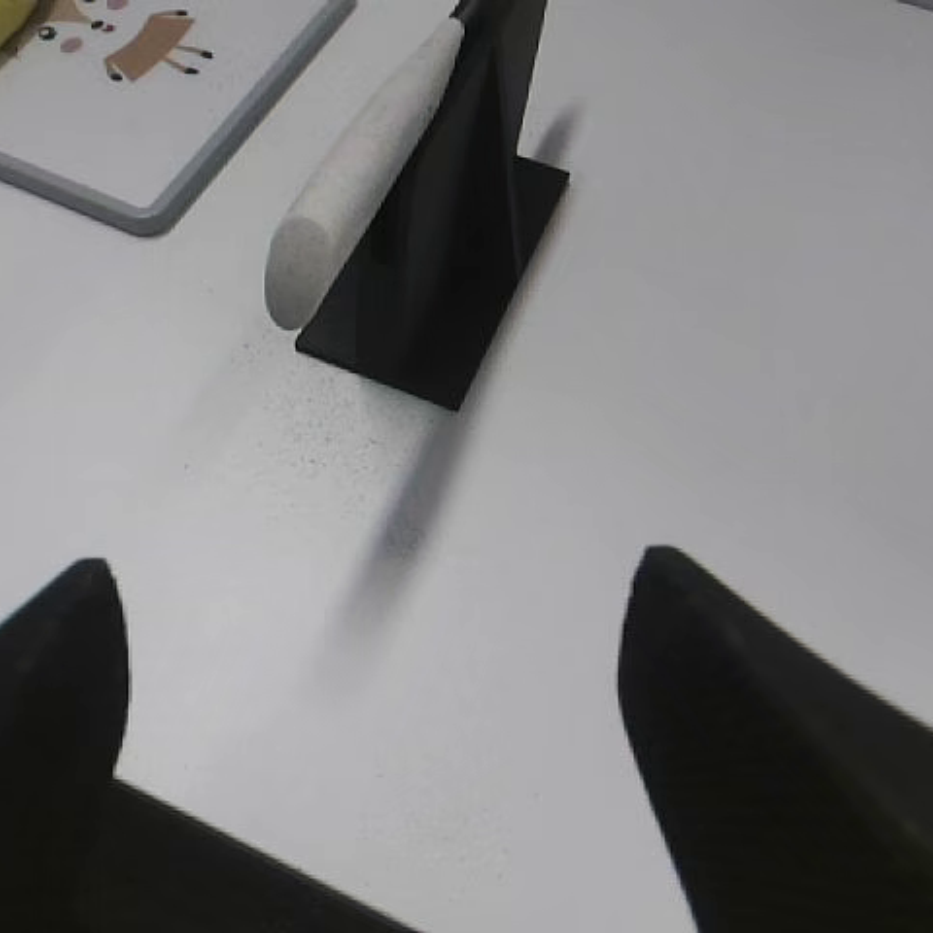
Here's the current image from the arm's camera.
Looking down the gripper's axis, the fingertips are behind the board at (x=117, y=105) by 0.415 m.
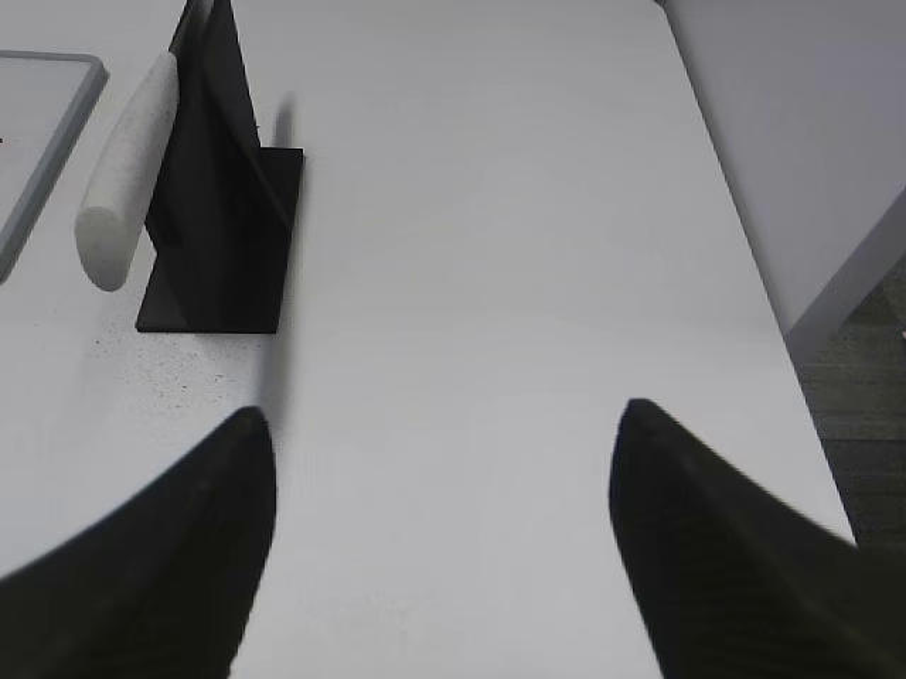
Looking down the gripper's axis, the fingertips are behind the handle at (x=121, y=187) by 0.161 m.
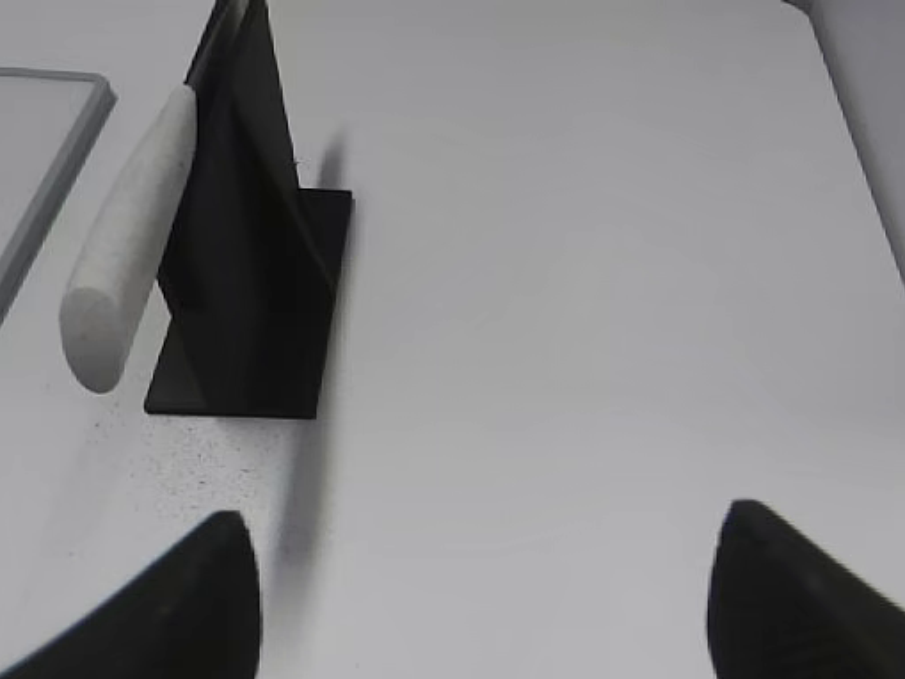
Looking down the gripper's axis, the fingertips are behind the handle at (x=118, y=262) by 0.155 m.
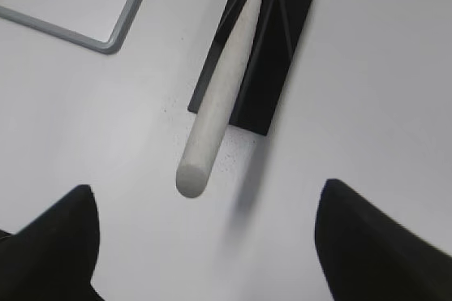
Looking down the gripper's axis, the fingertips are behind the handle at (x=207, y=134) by 0.098 m.
